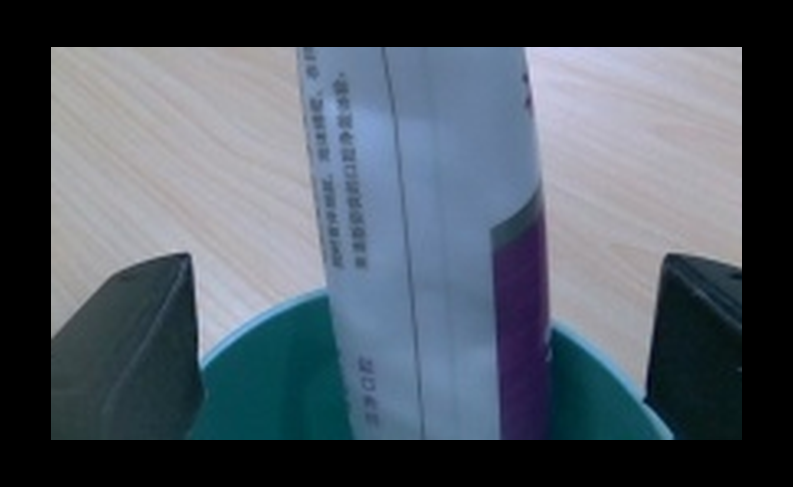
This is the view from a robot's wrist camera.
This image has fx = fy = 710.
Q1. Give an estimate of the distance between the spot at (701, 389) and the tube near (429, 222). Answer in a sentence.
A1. They're about 0.043 meters apart.

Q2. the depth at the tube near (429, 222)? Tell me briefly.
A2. Depth: 0.107 meters.

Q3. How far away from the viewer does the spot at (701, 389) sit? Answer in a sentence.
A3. The camera is 0.089 meters from the spot at (701, 389).

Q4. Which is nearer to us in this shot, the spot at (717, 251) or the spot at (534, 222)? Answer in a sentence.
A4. The nearer one is the spot at (534, 222).

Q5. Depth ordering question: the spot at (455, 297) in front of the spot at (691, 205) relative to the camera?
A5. yes

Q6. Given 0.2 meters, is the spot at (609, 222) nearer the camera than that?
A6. no

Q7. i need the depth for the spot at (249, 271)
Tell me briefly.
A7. 0.266 meters or so.

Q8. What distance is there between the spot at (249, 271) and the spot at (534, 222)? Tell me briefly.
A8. approx 0.174 meters

